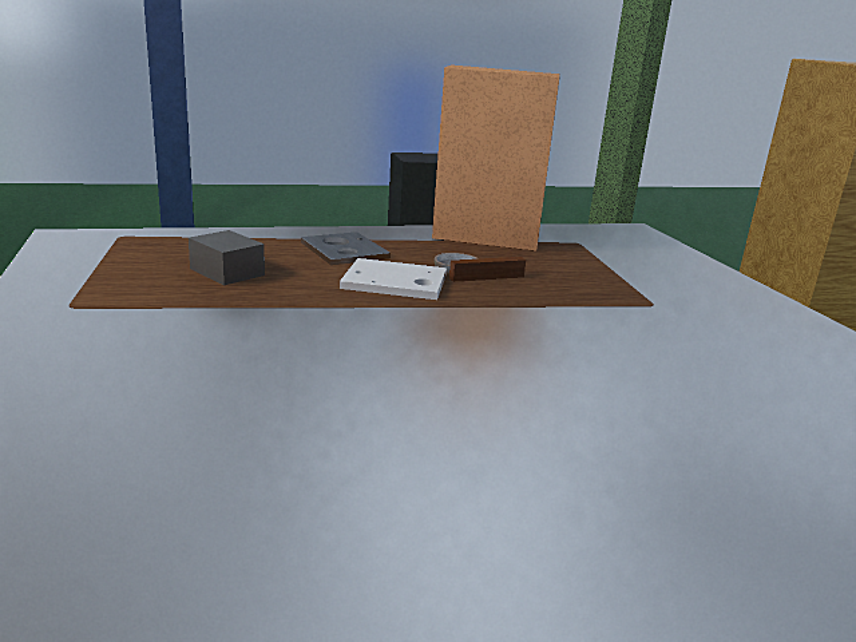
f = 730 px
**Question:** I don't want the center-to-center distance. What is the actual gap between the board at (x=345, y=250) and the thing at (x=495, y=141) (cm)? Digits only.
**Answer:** 10

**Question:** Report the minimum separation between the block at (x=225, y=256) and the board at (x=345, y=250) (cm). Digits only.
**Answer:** 9

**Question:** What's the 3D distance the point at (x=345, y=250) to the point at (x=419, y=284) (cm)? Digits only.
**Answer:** 15

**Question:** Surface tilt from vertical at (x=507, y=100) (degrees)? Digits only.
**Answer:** 0

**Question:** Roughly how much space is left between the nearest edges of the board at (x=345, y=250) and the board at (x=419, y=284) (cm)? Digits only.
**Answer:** 1

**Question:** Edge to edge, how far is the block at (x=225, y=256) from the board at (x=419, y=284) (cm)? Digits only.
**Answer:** 10

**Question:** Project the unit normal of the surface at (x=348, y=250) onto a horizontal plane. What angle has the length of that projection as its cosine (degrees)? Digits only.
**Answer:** 86

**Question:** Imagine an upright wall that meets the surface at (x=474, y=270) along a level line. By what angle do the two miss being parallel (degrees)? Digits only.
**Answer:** 0

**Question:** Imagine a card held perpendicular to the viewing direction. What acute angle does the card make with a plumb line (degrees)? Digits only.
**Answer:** 23

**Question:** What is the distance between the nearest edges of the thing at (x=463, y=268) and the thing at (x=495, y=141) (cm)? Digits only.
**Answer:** 11

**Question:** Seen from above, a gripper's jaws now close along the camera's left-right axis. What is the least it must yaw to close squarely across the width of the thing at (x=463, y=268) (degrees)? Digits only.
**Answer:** 68

